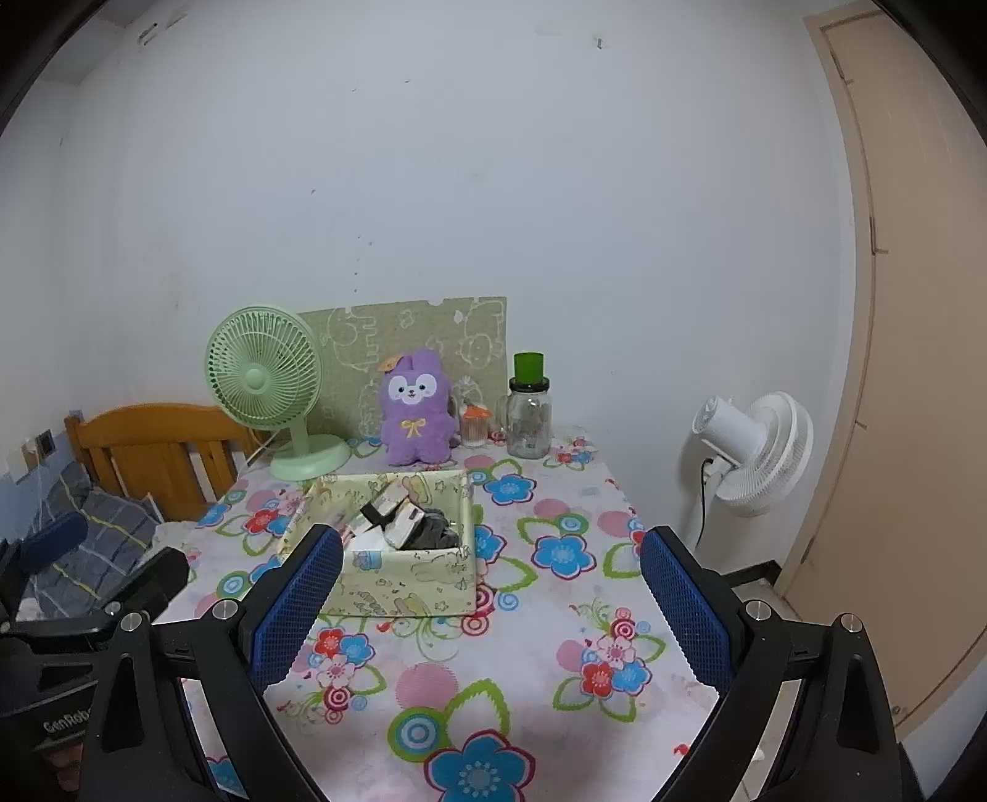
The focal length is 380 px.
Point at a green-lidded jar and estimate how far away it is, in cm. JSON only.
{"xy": [529, 402], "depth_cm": 65.3}
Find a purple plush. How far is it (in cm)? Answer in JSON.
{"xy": [416, 430], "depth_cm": 66.5}
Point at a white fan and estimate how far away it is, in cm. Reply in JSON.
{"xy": [762, 446], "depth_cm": 64.2}
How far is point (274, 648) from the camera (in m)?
0.06
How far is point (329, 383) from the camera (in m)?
0.76
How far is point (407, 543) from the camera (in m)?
0.40
